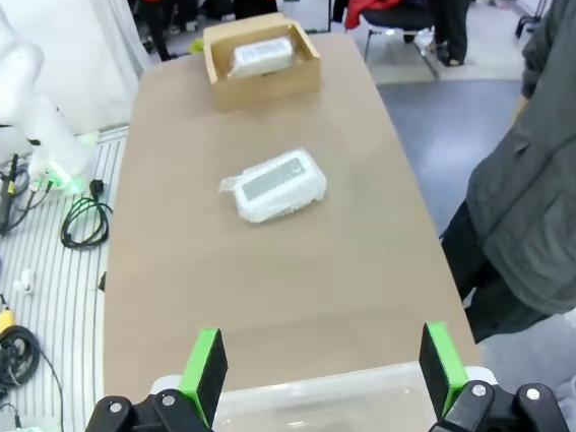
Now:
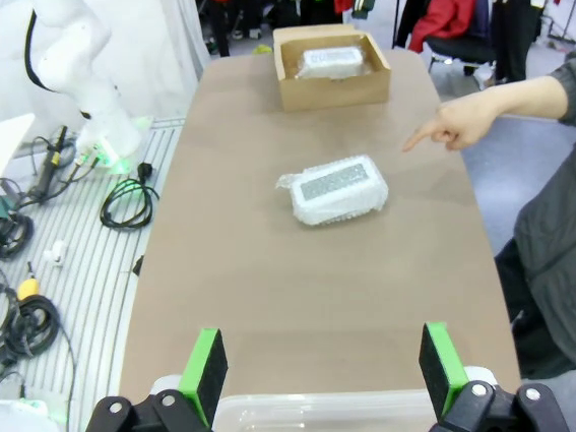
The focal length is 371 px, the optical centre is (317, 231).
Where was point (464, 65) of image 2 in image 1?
[403, 34]
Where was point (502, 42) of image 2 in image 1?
[439, 7]
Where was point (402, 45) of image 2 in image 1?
[339, 20]
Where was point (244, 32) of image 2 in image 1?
[180, 26]
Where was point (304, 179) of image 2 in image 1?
[244, 180]
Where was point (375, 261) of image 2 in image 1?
[322, 250]
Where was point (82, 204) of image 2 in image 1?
[43, 229]
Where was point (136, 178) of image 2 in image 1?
[89, 196]
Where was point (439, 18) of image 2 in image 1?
out of view
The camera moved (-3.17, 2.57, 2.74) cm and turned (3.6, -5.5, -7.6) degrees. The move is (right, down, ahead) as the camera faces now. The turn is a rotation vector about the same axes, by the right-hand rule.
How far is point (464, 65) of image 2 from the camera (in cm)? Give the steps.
In image 1: (403, 34)
Lens distortion: too large to triangulate
Depth ≈ 243.4 cm
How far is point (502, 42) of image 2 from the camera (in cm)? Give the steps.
In image 1: (439, 7)
Lens distortion: too large to triangulate
Depth ≈ 199.3 cm
